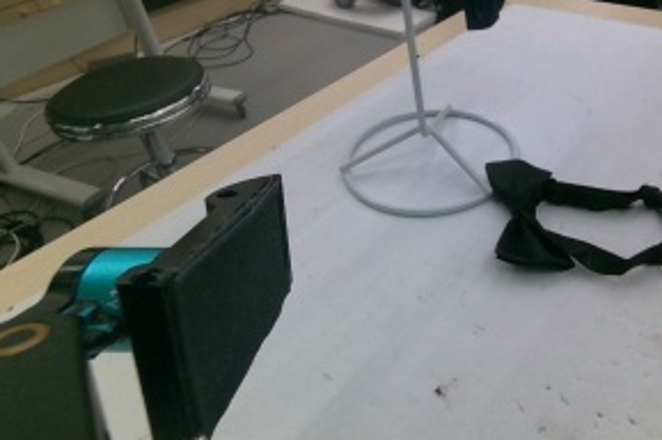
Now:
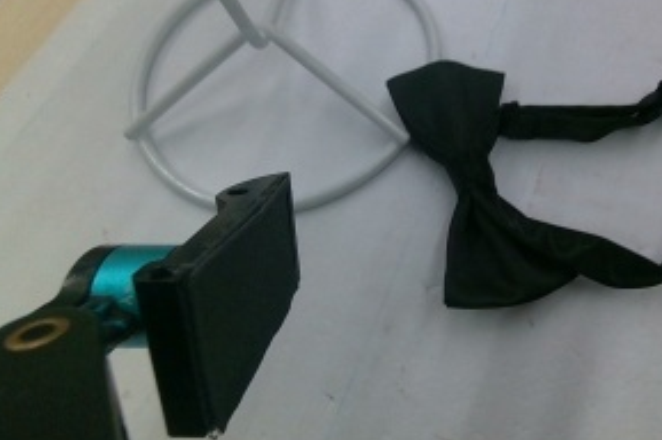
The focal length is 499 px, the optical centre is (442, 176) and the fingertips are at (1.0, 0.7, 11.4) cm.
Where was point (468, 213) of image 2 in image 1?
[517, 221]
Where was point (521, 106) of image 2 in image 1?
[557, 182]
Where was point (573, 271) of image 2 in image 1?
[573, 259]
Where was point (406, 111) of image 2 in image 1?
[493, 177]
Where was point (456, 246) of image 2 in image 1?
[508, 232]
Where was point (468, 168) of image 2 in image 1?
[521, 202]
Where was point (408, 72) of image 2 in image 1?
[498, 161]
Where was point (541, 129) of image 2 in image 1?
[568, 198]
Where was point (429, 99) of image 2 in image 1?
[507, 175]
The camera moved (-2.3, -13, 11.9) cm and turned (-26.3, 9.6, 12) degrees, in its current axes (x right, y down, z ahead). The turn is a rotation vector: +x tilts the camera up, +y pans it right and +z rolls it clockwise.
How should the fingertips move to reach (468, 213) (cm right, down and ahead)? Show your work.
Match in image 1: (517, 221)
Lens distortion: small
Without the rotation = (517, 221) rotated by (26.3, -9.6, -12) degrees = (417, -24)
Disparity in y = -24 - 213 = -237 px
Pixels from centre = -24 - 176 = -200 px
Depth = (focal length * move down - pixels from centre * move ahead) / disparity = (499 * (-13) - (-200) * 11.9) / (-237) = (-6487 - (-2380)) / (-237) = -4107 / (-237) = 17.3 cm
Right of the camera = (x - centre x) * depth / focal length = (468 - 442) * 17.3 / 499 = 0.9 cm
Down from the camera = (y - centre y) * depth / focal length = (213 - 176) * 17.3 / 499 = 1.3 cm
From the fingertips = (right, down, depth) - fingertips = (0.9, 1.3, 17.3) - (1.0, 0.7, 11.4) = (-0.1, 0.6, 5.9) cm
Would the fingertips close on that exact spot? no
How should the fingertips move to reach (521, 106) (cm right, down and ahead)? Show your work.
Match in image 1: (557, 182)
Lens distortion: small
Without the rotation = (557, 182) rotated by (26.3, -9.6, -12) degrees = (452, -77)
Disparity in y = -77 - 106 = -183 px
Pixels from centre = -77 - 176 = -253 px
Depth = (focal length * move down - pixels from centre * move ahead) / disparity = (499 * (-13) - (-253) * 11.9) / (-183) = (-6487 - (-3010.7)) / (-183) = -3476.3 / (-183) = 19.0 cm
Right of the camera = (x - centre x) * depth / focal length = (521 - 442) * 19.0 / 499 = 3.0 cm
Down from the camera = (y - centre y) * depth / focal length = (106 - 176) * 19.0 / 499 = -2.7 cm
From the fingertips = (right, down, depth) - fingertips = (3.0, -2.7, 19.0) - (1.0, 0.7, 11.4) = (2.0, -3.4, 7.6) cm
Would the fingertips close on that exact spot? no
